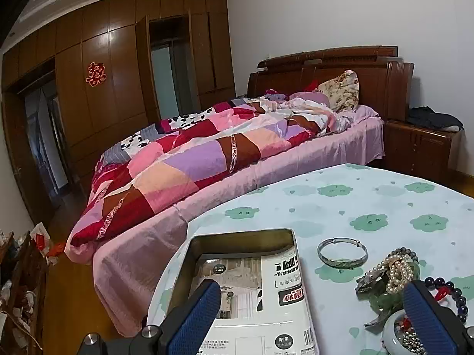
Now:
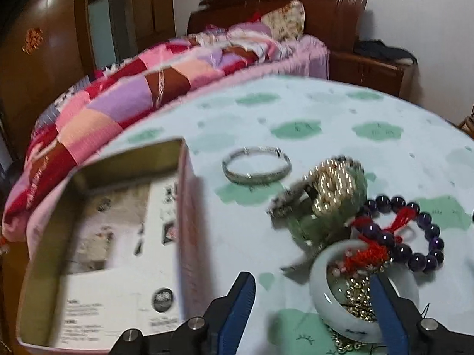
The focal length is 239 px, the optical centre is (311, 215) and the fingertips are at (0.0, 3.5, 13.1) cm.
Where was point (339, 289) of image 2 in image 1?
[399, 337]
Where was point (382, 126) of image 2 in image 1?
[432, 218]
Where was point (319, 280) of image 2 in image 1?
[389, 331]
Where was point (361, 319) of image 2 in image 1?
[412, 353]
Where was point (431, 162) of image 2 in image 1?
[467, 247]
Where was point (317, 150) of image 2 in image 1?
[385, 240]
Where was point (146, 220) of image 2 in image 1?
[262, 286]
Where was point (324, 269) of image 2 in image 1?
[392, 325]
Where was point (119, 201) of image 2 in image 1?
[233, 268]
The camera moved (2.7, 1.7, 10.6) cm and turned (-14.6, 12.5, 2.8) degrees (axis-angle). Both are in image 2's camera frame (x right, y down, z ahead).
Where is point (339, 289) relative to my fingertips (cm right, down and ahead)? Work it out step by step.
Match in image 1: (399, 337)
Lens distortion: too large to triangulate
Depth ≈ 14.5 cm
Right of the camera ≈ 1.8 cm
Down from the camera ≈ 4.7 cm
Offset = (right, down, depth) - fingertips = (1.8, 4.7, 14.5) - (0.0, 3.5, 13.1) = (1.8, 1.2, 1.4) cm
Between the fingers? maybe
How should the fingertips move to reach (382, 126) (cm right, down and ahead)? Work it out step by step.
Match in image 1: (432, 218)
Lens distortion: too large to triangulate
Depth ≈ 30.0 cm
Right of the camera ≈ 9.7 cm
Down from the camera ≈ -12.1 cm
Offset = (right, down, depth) - fingertips = (9.7, -12.1, 30.0) - (0.0, 3.5, 13.1) = (9.7, -15.6, 16.9) cm
Between the fingers? no
